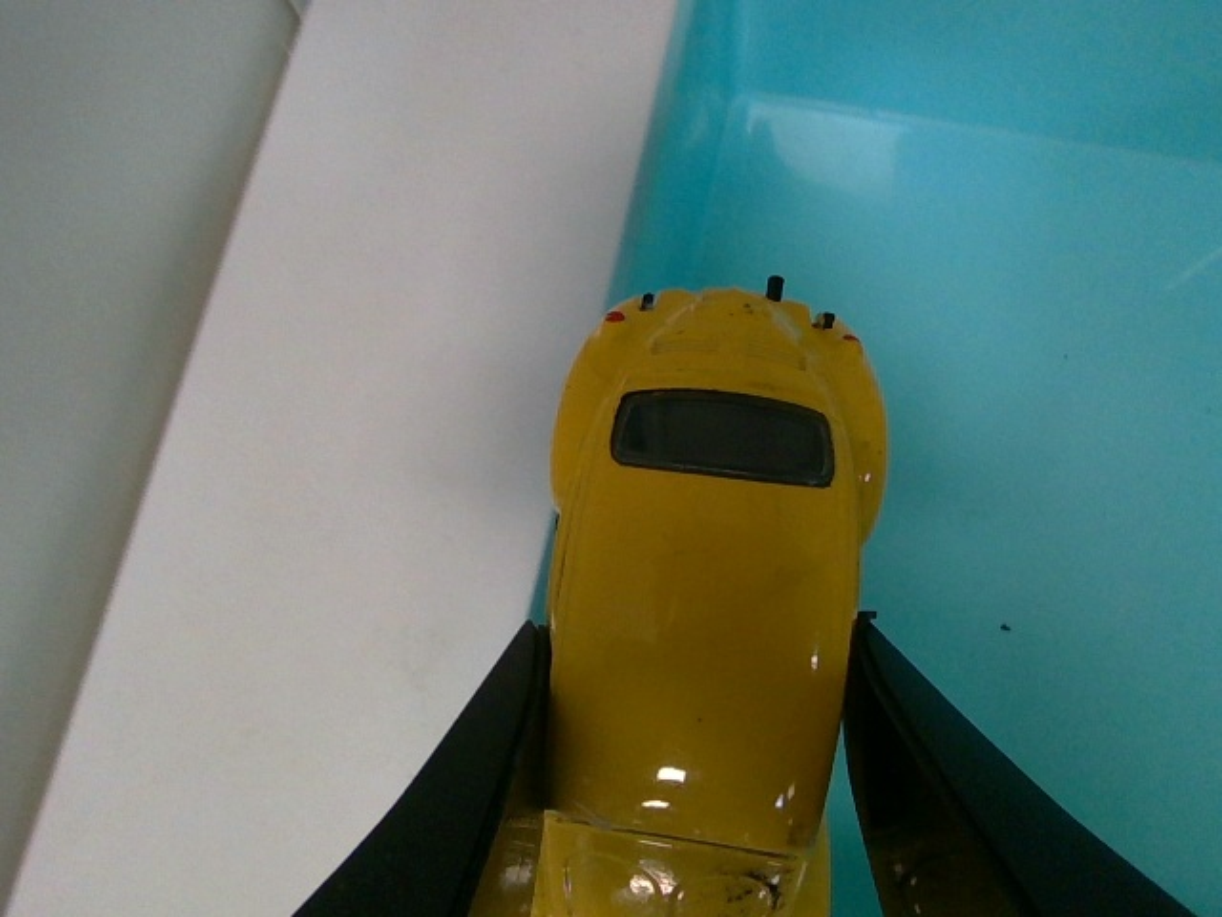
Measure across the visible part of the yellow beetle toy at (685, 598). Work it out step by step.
Real size ≈ 3.4 cm
Edge pixels: (549, 593), (856, 605)
Size in the image = √((856 − 549)² + (605 − 593)²) = 307 px
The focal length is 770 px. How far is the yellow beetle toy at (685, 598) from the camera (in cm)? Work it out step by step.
Depth = focal length × real size / size in the image = 770 × 3.4 / 307 = 8.5 cm
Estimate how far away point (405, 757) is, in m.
0.244
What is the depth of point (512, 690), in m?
0.081
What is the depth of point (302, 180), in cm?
29.7
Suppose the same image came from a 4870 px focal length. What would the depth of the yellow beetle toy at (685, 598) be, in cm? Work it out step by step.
Depth = focal length × real size / size in the image = 4870 × 3.4 / 307 = 53.9 cm
